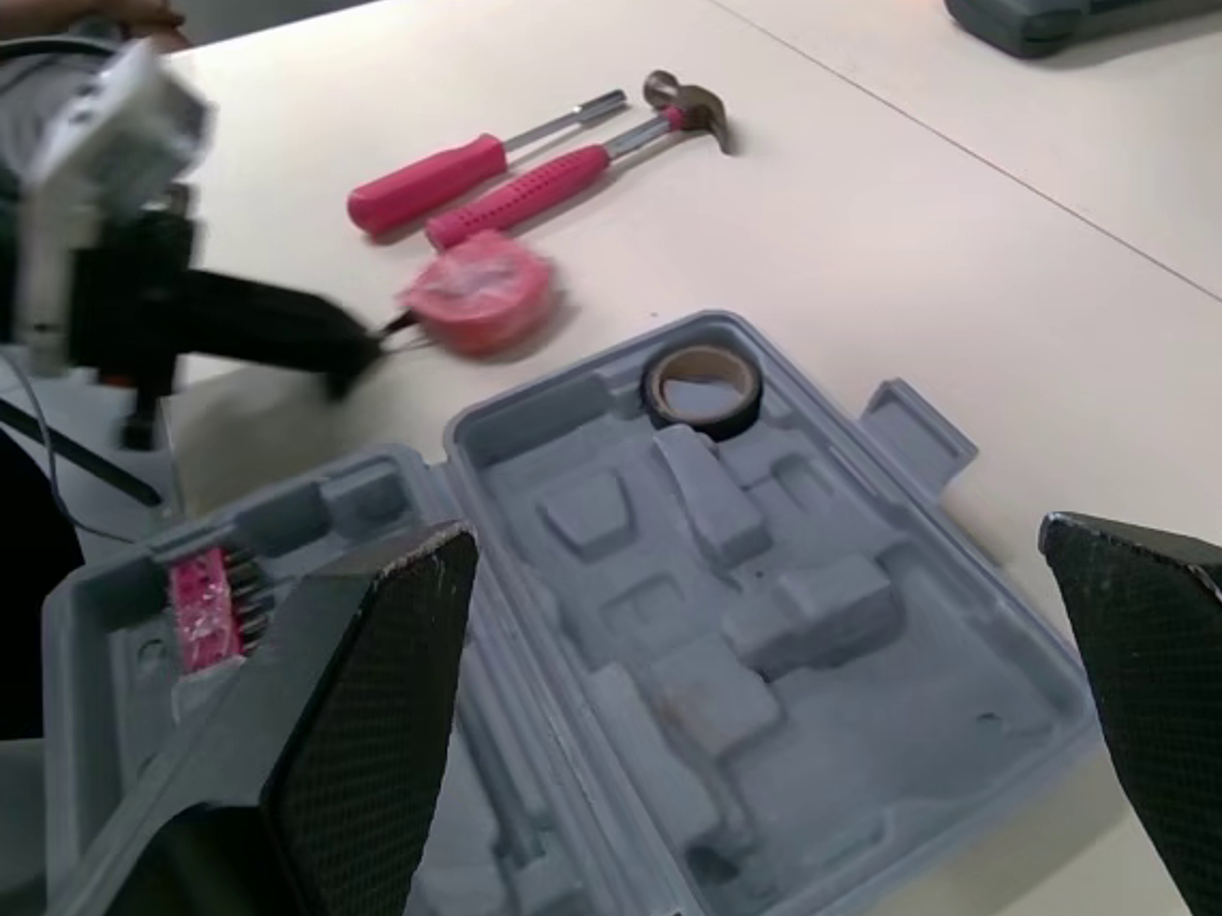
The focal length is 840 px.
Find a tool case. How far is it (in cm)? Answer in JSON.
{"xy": [758, 690], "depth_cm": 22.5}
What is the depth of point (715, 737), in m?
0.216
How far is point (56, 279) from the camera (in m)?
0.257
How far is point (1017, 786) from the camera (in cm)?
19.4
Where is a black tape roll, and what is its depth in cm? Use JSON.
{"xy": [700, 360], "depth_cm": 31.1}
